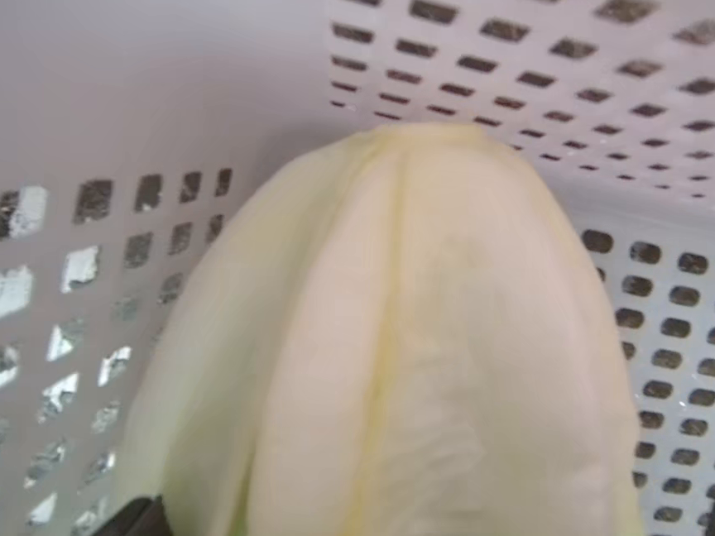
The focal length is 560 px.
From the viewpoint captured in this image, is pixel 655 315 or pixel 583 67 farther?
pixel 655 315

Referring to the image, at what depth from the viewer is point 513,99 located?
10.3cm

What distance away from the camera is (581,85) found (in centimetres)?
8.9

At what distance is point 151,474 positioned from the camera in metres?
0.10

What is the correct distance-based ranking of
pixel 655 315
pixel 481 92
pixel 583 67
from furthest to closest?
pixel 655 315, pixel 481 92, pixel 583 67

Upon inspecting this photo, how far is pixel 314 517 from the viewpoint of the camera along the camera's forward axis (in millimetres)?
82

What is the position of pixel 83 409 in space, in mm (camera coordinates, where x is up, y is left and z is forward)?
(-28, 57, 134)

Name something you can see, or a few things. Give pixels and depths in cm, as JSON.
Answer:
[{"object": "white-green cabbage", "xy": [402, 357], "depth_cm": 8.7}]

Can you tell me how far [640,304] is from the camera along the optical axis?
0.16 m

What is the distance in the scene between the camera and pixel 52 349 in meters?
0.12

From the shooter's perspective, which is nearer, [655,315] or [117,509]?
[117,509]

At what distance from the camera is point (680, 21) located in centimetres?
6.3

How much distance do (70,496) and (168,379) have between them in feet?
0.19

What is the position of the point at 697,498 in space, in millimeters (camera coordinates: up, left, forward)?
(-70, -111, 175)

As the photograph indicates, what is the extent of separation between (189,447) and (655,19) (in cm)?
9.1

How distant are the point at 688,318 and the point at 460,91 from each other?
0.11 metres

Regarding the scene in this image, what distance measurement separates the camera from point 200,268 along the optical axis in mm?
108

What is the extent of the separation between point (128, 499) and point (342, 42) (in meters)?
0.08
